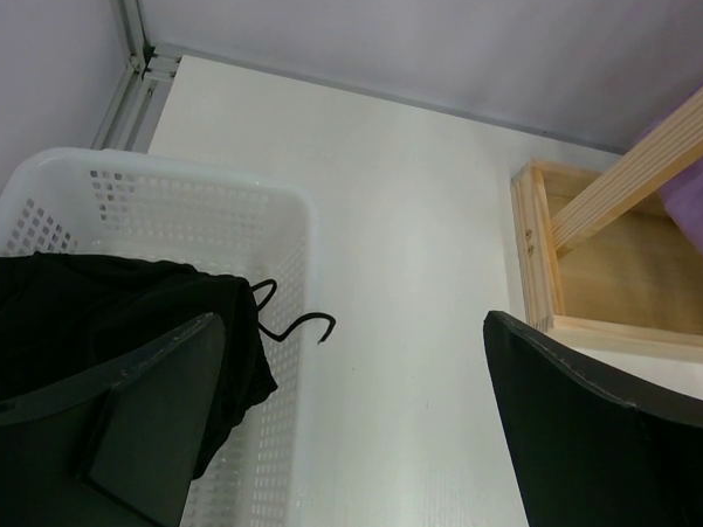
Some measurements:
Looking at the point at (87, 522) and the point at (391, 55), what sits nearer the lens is the point at (87, 522).
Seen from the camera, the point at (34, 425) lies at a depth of 2.5 in.
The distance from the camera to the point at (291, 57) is 25.4 in.
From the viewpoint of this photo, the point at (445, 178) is 24.5 in away.
